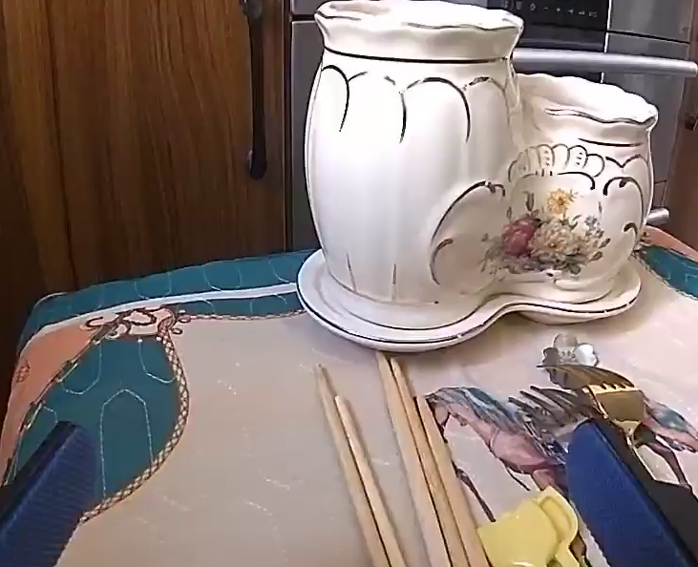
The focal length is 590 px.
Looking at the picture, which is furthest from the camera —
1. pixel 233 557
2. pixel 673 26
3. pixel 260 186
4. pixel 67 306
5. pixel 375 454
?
pixel 673 26

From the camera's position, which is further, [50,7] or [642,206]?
[50,7]

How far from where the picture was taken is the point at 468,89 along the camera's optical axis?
206mm

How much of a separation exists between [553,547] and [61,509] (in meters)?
0.153

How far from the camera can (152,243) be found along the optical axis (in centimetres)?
46.7

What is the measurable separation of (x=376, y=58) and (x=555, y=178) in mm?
95

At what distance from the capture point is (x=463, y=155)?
0.700ft

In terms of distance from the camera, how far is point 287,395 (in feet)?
0.809

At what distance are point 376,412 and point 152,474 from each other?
0.095 m

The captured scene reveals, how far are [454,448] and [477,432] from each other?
14mm

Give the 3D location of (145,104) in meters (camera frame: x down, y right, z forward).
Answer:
(-0.135, -0.153, 0.412)

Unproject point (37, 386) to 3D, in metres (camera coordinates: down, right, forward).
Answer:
(0.048, -0.142, 0.240)

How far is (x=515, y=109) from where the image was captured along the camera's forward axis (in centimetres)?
22.5

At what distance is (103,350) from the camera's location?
0.259 meters

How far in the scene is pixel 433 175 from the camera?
21.4cm

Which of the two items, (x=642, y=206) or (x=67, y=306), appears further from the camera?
(x=67, y=306)

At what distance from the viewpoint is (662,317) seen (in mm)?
304

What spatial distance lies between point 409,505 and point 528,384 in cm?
9.1

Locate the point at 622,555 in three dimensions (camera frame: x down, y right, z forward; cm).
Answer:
(4.5, 4.5, 8.3)

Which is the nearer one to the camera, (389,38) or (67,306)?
(389,38)

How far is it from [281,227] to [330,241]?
0.272 metres

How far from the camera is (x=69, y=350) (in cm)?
26.0

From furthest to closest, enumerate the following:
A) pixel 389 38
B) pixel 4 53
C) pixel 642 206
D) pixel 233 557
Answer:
1. pixel 4 53
2. pixel 642 206
3. pixel 389 38
4. pixel 233 557
